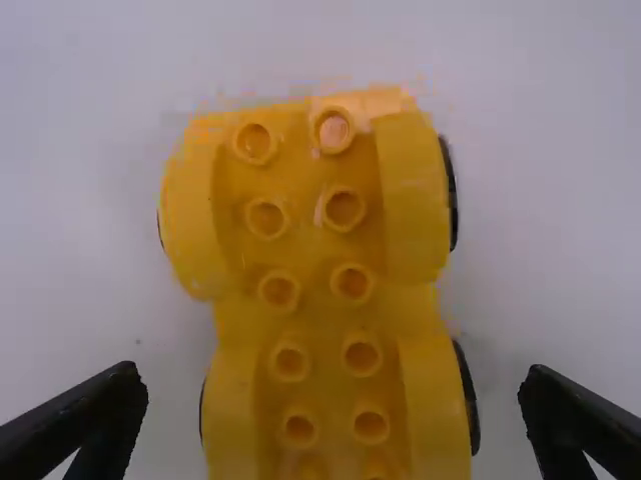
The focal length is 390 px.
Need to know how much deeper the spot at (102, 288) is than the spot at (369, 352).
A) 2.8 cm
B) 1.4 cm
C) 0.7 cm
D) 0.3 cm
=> A
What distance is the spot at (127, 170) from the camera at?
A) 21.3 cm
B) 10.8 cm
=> B
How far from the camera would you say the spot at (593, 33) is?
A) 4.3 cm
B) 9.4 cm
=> B
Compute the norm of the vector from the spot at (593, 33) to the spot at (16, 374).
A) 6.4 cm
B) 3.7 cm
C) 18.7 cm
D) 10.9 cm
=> C
